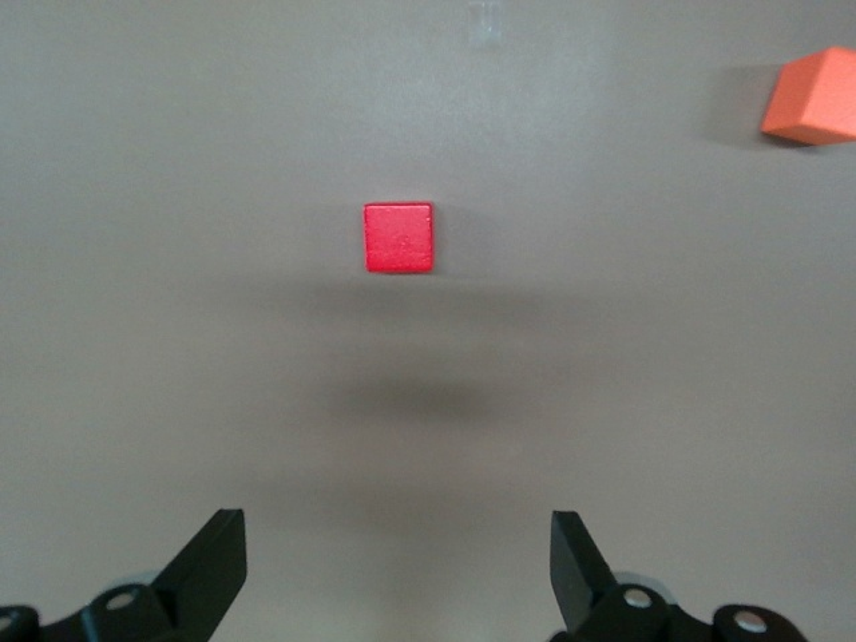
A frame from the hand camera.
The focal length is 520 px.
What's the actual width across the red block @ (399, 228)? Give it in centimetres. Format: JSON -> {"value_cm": 4.8}
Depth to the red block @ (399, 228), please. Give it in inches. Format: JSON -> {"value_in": 14.6}
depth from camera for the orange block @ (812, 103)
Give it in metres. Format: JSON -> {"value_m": 0.347}
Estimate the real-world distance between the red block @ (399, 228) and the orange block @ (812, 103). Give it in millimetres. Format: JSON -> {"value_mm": 292}
